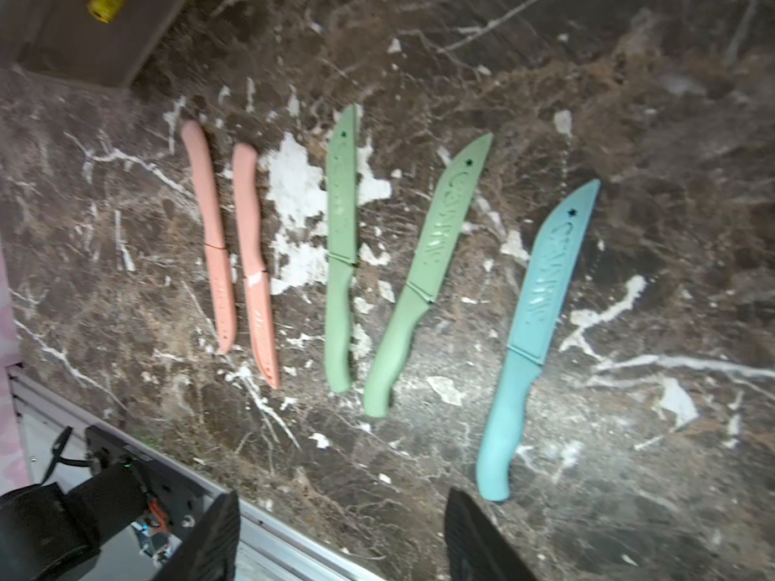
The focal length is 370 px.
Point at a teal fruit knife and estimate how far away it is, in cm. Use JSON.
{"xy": [559, 241], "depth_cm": 18.1}
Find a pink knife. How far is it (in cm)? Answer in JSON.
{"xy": [194, 138], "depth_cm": 27.7}
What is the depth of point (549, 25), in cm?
17.0
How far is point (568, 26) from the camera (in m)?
0.167
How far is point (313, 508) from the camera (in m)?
0.310
